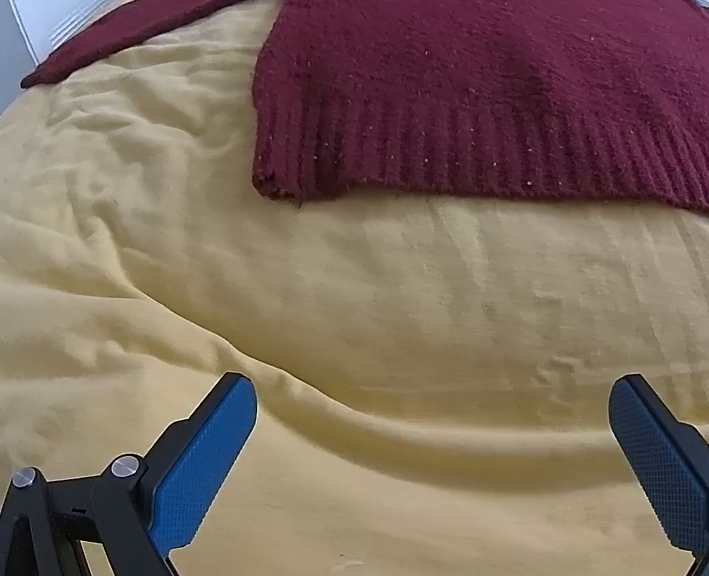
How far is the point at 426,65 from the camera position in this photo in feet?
0.752

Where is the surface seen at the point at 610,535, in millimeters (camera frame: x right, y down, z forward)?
(98, 106, 126)

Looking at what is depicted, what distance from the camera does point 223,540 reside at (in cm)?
13.2

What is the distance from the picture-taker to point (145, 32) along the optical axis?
0.337 metres

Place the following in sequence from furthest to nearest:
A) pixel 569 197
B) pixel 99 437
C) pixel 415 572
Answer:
pixel 569 197, pixel 99 437, pixel 415 572

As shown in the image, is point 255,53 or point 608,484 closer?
point 608,484

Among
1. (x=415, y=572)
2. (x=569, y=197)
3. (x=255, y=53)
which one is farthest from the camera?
(x=255, y=53)

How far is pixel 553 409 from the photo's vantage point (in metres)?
0.148

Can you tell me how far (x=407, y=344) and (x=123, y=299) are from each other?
138mm

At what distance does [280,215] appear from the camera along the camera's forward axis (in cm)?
20.2

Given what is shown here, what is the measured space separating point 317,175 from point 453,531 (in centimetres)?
17.3

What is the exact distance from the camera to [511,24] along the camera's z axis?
0.855ft

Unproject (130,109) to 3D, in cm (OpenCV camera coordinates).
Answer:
(-17.3, -12.5, 26.0)

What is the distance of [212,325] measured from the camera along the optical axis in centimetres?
18.4

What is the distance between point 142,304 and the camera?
0.598ft

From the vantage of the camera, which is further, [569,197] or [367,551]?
[569,197]

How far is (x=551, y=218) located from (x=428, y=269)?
0.223ft

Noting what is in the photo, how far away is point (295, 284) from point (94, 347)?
0.341 feet

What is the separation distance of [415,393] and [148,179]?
0.194 meters

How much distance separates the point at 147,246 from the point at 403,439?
156 millimetres

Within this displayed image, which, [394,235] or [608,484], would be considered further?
[394,235]

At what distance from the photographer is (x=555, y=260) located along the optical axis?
6.84 inches

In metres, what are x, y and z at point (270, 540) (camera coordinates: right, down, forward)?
(-0.034, 0.092, 0.132)
